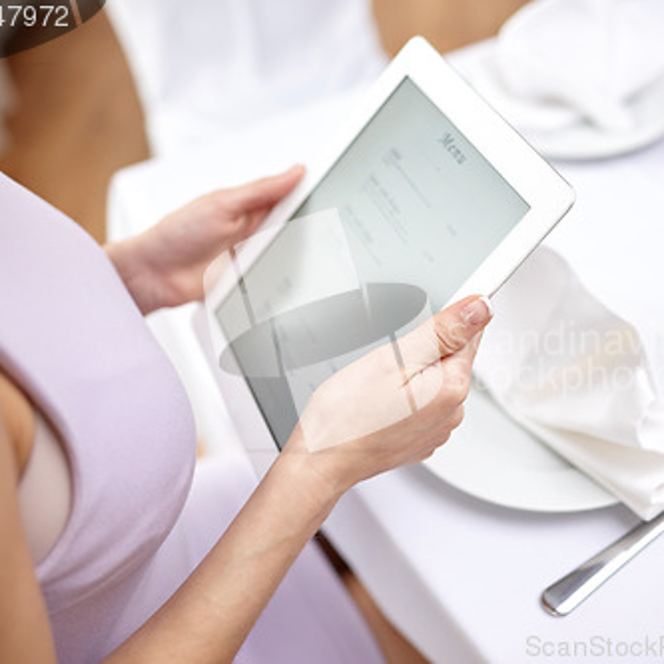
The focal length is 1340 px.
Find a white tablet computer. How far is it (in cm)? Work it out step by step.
Location: (377, 238)
Opposite edges: (222, 389), (501, 118)
Span in pixels = √((501 - 222)² + (389 - 118)²) = 389 px
True span ≈ 26.2 cm
Distance from the camera = focal length · true span / span in pixels = 1340 · 26.2 / 389 = 90.3 cm
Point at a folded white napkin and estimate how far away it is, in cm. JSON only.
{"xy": [591, 389], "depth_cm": 89.9}
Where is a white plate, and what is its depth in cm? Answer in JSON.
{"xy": [531, 461], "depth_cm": 91.3}
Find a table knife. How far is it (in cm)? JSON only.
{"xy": [647, 533], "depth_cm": 87.2}
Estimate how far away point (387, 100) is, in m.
0.926
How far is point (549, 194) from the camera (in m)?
0.828
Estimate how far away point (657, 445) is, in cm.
86.3
